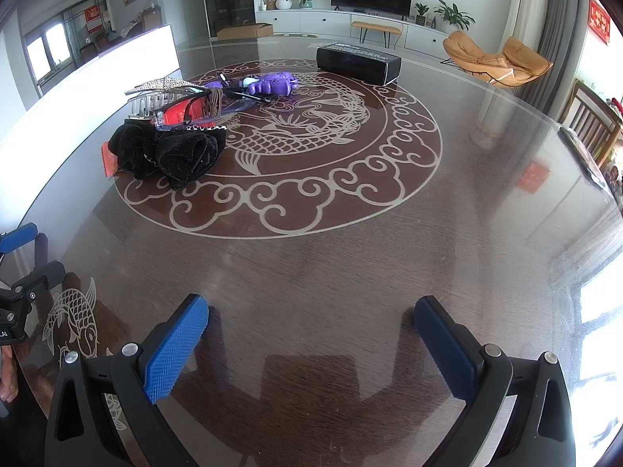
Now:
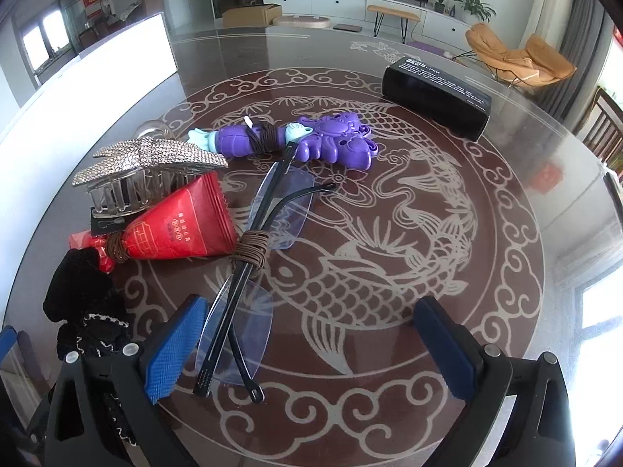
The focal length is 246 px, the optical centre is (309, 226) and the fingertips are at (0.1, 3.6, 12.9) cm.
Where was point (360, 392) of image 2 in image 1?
[264, 184]
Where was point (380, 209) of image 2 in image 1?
[294, 111]
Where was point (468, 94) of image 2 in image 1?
[375, 55]
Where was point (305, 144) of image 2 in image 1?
[253, 85]
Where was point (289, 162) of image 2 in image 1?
[242, 92]
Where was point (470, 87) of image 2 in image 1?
[382, 53]
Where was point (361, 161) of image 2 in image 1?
[283, 89]
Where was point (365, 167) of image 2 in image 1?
[287, 92]
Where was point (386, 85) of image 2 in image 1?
[319, 60]
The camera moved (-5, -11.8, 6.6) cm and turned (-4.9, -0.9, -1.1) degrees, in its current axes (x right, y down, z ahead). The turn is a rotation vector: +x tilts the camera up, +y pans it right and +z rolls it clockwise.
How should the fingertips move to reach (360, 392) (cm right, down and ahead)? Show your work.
In image 1: (264, 184)
Lens distortion: too large to triangulate
Depth ≈ 9.2 cm
Right of the camera ≈ 2.3 cm
Down from the camera ≈ 7.5 cm
From the fingertips = (right, down, depth) - fingertips = (2.3, 7.5, 9.2) - (0.1, 3.6, 12.9) = (2.2, 3.9, -3.7) cm
Between the fingers? no
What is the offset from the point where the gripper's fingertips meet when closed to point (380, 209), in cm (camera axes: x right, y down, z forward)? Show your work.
In image 1: (294, 111)
Lens distortion: too large to triangulate
Depth ≈ 14.0 cm
Right of the camera ≈ 4.2 cm
Down from the camera ≈ -1.0 cm
From the fingertips = (right, down, depth) - fingertips = (4.2, -1.0, 14.0) - (0.1, 3.6, 12.9) = (4.1, -4.6, 1.1) cm
Between the fingers? no
